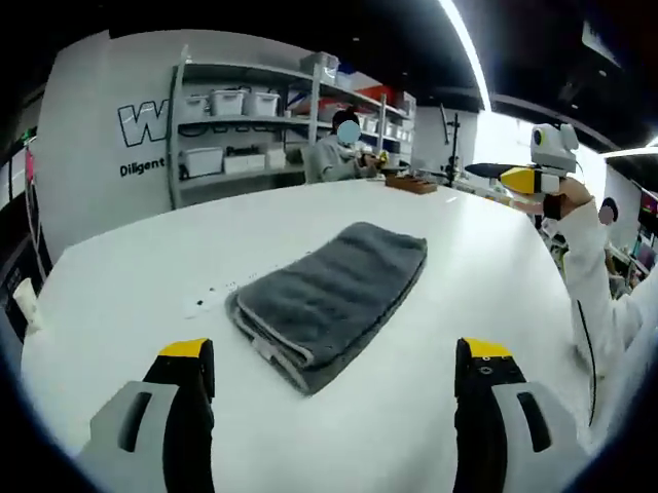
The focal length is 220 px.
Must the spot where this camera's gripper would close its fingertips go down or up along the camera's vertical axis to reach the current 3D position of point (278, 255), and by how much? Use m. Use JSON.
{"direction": "up", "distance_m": 0.033}

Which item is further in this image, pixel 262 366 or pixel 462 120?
pixel 462 120

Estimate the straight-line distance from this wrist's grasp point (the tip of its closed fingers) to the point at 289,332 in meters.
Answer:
0.105

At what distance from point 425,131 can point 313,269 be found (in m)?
6.372

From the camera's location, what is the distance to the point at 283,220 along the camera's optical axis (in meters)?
0.594

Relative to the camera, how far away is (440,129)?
15.869 feet

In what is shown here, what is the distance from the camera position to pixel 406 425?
13.7 cm

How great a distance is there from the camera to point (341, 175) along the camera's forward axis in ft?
5.104

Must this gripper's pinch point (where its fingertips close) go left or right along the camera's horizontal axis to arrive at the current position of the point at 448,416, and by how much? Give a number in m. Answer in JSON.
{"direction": "right", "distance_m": 0.114}

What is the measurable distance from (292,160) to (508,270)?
2843 mm

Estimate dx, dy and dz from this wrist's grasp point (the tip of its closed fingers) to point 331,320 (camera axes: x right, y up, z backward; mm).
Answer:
(1, -32, -108)

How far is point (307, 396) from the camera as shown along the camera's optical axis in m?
0.167

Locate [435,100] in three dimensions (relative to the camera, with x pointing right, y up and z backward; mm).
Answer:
(2727, 3887, -4363)

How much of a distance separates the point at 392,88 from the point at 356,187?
4.623 metres

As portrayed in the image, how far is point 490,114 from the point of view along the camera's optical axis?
3775mm

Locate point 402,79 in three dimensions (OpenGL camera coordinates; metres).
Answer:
(1.469, 3.514, -3.429)

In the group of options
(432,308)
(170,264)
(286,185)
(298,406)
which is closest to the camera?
(298,406)

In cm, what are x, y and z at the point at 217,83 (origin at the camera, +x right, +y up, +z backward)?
(-128.9, 181.9, -167.1)

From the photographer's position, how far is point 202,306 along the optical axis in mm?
260

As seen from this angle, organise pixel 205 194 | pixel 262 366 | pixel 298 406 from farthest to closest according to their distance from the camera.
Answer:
pixel 205 194
pixel 262 366
pixel 298 406

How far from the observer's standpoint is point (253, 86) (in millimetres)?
2024

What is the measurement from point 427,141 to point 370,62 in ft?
10.234

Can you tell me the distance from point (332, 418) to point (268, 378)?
7.4 cm

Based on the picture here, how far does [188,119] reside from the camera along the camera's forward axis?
1256 millimetres

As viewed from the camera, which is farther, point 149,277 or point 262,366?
point 149,277

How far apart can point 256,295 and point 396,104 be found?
523.2cm

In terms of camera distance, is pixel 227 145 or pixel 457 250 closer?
pixel 457 250
